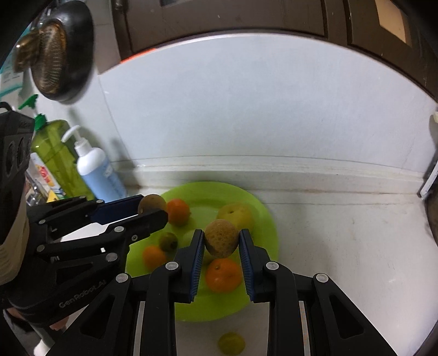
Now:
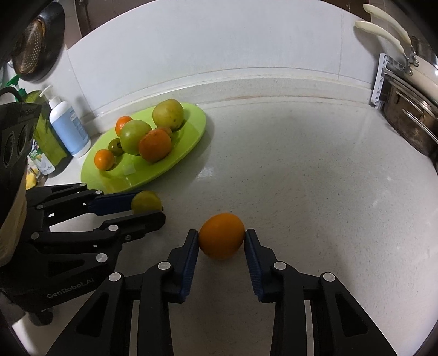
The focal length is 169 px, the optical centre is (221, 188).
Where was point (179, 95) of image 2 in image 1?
[243, 178]
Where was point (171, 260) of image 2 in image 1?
on the gripper
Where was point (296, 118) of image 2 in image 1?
[357, 237]
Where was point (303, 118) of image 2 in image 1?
[362, 235]
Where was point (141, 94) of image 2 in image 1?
[195, 161]
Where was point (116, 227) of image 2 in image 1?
on the gripper
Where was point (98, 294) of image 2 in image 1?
on the gripper
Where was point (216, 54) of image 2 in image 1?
[297, 137]
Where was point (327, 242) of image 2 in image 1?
out of view
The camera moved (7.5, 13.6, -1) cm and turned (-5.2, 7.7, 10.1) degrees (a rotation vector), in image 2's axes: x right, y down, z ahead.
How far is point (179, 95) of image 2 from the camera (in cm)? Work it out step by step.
Match in image 1: (243, 178)
Lens distortion: too large to triangulate
Estimated depth ≈ 29.1 cm
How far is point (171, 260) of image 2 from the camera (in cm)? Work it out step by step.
Match in image 1: it moves with the camera, so can't triangulate
Estimated depth ≈ 8.5 cm
